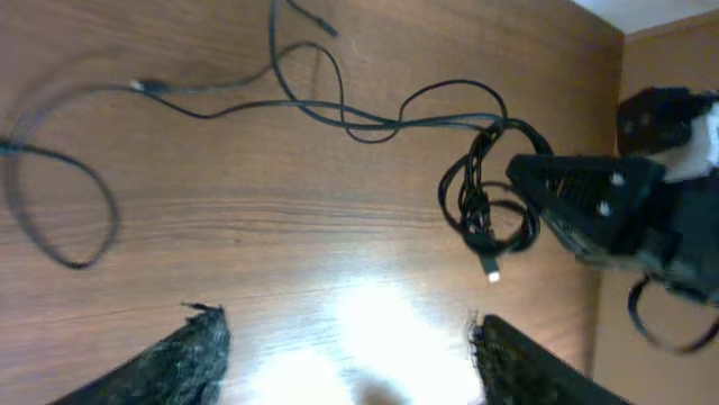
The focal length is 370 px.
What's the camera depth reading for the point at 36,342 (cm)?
29.2 cm
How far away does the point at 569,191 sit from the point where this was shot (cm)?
24.0 cm
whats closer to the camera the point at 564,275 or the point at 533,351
the point at 533,351
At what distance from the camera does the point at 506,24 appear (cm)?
58.0 cm
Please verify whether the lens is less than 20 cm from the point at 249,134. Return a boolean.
false
